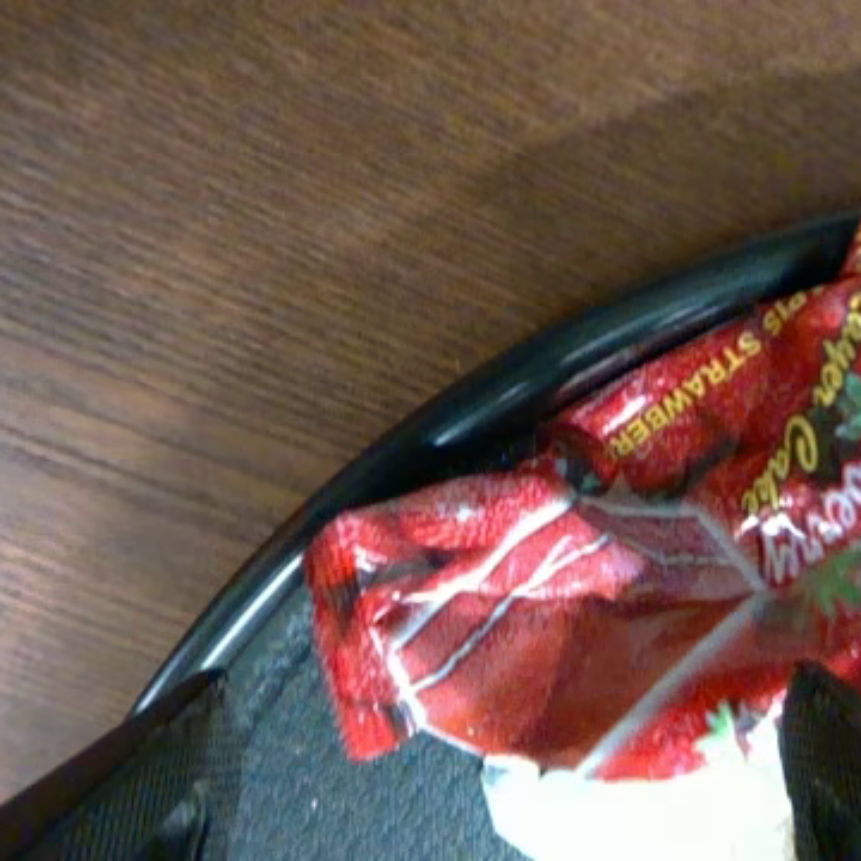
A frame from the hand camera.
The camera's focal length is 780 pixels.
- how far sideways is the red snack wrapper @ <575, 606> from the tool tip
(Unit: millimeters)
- 10mm right
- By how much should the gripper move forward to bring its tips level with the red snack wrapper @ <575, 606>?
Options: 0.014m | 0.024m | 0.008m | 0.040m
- 0.024m
